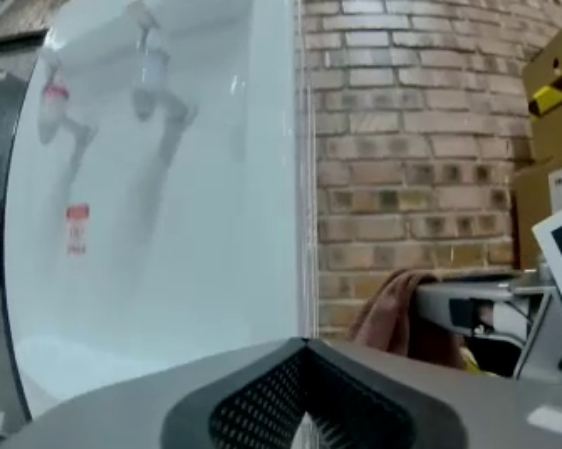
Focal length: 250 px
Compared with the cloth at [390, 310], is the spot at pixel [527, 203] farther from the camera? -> Yes.
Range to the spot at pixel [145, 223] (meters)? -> About 0.183 m.
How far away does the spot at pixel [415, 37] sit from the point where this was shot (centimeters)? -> About 51.1 cm.
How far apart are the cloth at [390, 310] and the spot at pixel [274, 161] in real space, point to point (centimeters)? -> About 13.9 cm.
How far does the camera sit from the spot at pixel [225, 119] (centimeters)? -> About 17.4 cm.
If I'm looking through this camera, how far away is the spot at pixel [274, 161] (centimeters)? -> About 13.9 cm.
